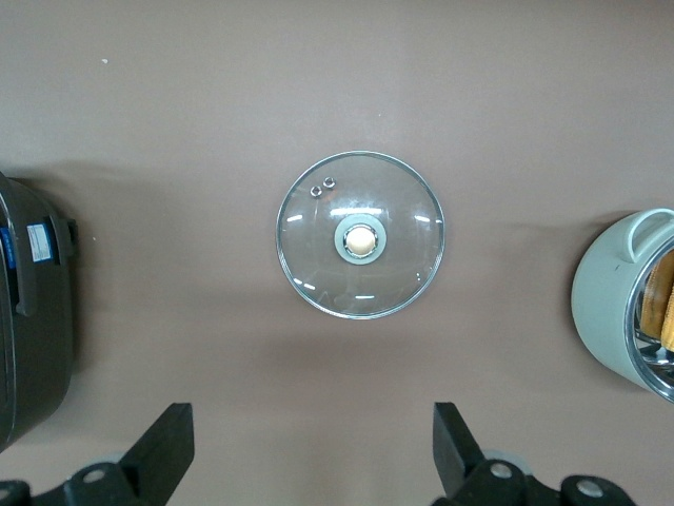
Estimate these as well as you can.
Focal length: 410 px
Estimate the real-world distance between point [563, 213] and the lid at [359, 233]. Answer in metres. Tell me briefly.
It comes to 0.299 metres.
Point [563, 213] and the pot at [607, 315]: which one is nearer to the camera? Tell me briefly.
The pot at [607, 315] is closest.
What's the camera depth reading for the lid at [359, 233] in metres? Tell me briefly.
It's about 0.572 metres away.
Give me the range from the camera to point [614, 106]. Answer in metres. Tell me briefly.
Estimated at 0.566 metres.
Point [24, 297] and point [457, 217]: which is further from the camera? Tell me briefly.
Point [457, 217] is more distant.
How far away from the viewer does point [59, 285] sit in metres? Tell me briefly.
Maybe 0.532 metres.
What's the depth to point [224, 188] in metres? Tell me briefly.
The camera is 0.581 metres from point [224, 188].
